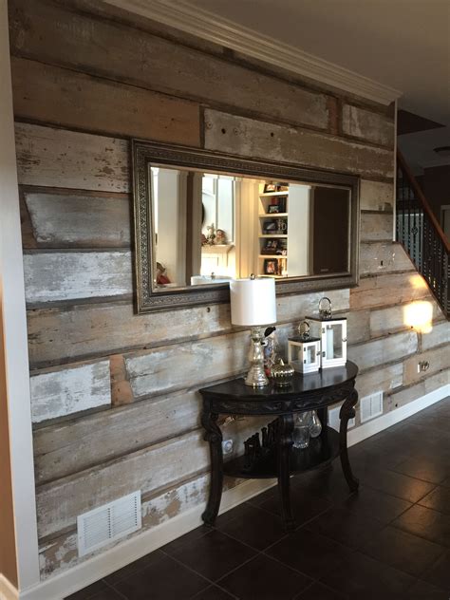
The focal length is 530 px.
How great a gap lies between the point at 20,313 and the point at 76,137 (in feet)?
2.56

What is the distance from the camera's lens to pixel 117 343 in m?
2.44

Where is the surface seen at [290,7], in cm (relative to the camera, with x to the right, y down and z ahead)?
(32, -141, 254)

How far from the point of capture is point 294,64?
3.17m

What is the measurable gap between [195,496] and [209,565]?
0.38m

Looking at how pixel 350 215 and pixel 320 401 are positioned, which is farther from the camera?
pixel 350 215

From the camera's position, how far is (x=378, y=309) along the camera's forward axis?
4.07 m

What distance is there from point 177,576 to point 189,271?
4.73 ft

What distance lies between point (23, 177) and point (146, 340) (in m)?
0.93

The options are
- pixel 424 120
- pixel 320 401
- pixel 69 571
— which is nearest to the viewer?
pixel 69 571

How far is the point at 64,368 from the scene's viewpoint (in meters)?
2.26

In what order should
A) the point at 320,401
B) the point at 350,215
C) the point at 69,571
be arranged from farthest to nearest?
the point at 350,215 → the point at 320,401 → the point at 69,571

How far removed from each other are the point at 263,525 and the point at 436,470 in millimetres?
1346

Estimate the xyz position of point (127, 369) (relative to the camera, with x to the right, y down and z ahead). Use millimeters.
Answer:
(-458, 328, 2486)

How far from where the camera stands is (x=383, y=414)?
166 inches

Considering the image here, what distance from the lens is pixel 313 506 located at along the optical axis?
9.91 feet

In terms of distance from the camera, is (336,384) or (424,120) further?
(424,120)

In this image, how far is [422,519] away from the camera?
2863 mm

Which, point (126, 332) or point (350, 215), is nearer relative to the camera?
point (126, 332)

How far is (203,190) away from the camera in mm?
2758

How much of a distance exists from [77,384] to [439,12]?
2.50 m

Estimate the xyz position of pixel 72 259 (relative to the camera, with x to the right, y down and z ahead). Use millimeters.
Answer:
(-652, -173, 2262)

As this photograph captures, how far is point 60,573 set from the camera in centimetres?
228
